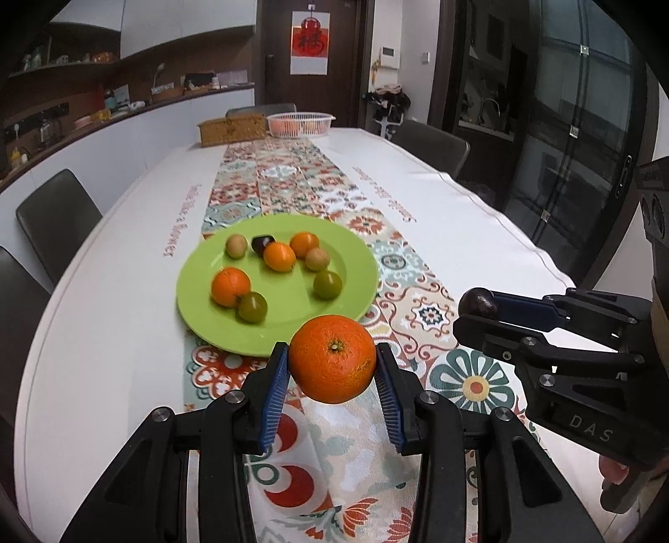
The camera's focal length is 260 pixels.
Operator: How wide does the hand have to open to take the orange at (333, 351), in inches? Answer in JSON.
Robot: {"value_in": 1.5}
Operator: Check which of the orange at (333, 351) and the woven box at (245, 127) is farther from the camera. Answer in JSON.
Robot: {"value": "woven box"}
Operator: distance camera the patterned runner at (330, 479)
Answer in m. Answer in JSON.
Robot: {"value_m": 0.141}
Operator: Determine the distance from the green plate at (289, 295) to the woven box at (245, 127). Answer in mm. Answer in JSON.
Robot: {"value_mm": 826}
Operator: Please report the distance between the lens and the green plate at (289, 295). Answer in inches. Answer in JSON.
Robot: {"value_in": 10.3}
